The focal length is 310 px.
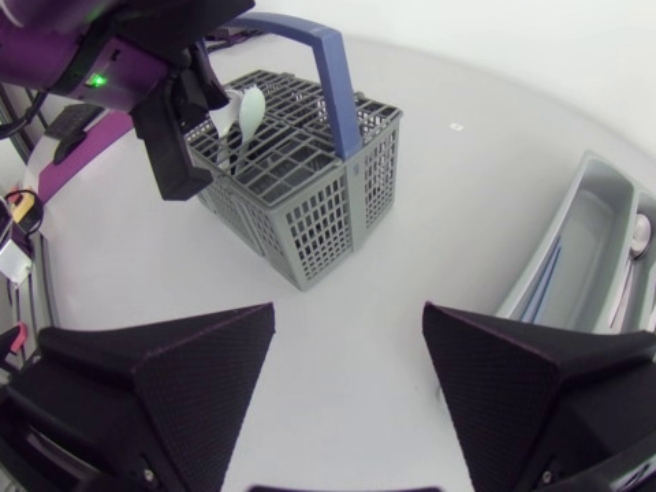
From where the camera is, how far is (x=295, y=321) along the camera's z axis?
0.894ft

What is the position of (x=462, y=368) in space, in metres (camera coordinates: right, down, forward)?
(0.038, 0.036, 0.078)

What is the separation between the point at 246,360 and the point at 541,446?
8.2 centimetres

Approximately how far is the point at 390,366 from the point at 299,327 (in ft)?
0.281

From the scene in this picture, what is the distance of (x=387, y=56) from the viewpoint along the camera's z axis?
2.022 feet

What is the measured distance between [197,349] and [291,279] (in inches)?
8.36

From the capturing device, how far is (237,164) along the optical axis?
0.223 metres

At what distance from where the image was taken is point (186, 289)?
30.7 cm

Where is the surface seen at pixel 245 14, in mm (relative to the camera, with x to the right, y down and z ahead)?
(-67, -172, 180)

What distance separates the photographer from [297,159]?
223 millimetres

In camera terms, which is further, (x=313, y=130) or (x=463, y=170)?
(x=463, y=170)

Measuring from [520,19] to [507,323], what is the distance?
0.658m

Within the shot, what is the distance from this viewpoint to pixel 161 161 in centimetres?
13.1

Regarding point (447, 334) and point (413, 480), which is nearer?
point (447, 334)

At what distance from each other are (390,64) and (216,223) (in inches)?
19.83

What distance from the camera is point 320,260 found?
0.877 feet

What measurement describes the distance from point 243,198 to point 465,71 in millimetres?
591

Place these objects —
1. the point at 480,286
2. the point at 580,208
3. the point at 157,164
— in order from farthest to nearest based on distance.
the point at 580,208, the point at 480,286, the point at 157,164

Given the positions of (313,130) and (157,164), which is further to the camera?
(313,130)

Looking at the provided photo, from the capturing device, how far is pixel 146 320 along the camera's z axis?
0.950 ft

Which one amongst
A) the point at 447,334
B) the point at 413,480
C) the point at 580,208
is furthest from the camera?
the point at 580,208

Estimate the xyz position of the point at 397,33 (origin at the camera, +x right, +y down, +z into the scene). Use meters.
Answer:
(0.165, -0.534, 0.635)

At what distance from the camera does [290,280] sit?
28.9cm
